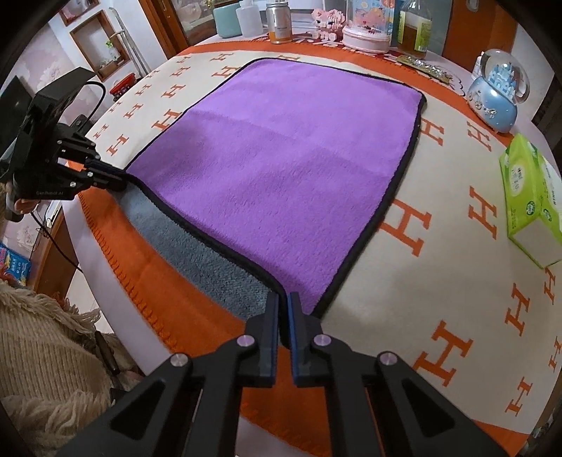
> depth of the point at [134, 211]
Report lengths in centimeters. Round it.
The camera is 19 centimeters from the point at [134, 211].
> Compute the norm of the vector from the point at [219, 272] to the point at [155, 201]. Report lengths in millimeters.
Somewhere around 106 millimeters.
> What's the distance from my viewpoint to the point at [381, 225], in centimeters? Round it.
Roughly 16 centimeters.
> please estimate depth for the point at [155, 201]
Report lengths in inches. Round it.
Somewhere near 7 inches.
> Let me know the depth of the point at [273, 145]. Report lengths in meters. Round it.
That's 0.20 meters.
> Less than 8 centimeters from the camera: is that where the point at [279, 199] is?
No.
